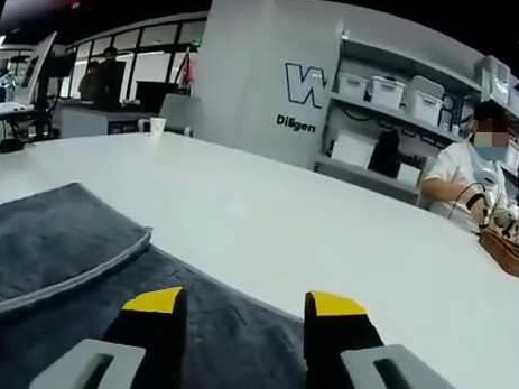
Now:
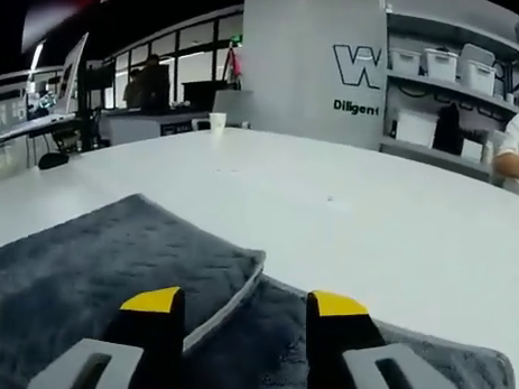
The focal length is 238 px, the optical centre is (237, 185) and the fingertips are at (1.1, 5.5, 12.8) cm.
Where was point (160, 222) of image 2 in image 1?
[92, 204]
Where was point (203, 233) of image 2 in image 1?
[119, 215]
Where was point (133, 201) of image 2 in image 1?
[73, 187]
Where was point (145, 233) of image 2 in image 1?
[79, 211]
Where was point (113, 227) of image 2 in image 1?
[58, 204]
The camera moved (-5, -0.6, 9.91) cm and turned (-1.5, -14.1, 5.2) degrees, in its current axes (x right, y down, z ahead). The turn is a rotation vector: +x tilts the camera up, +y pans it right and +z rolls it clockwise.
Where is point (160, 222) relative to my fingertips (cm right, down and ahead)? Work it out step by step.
In image 1: (92, 204)
Lens distortion: too large to triangulate
Depth: about 26.4 cm
Right of the camera: about -8.9 cm
Down from the camera: about 4.3 cm
From the fingertips = (right, down, depth) - fingertips = (-8.9, 4.3, 26.4) - (1.1, 5.5, 12.8) = (-10.0, -1.2, 13.6) cm
Between the fingers? no
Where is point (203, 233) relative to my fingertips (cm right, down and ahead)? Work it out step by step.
In image 1: (119, 215)
Lens distortion: too large to triangulate
Depth: about 24.7 cm
Right of the camera = (x - centre x) * depth / focal length = (203 - 237) * 24.7 / 238 = -3.5 cm
Down from the camera = (y - centre y) * depth / focal length = (233 - 185) * 24.7 / 238 = 5.0 cm
From the fingertips = (right, down, depth) - fingertips = (-3.5, 5.0, 24.7) - (1.1, 5.5, 12.8) = (-4.6, -0.5, 11.9) cm
Between the fingers? no
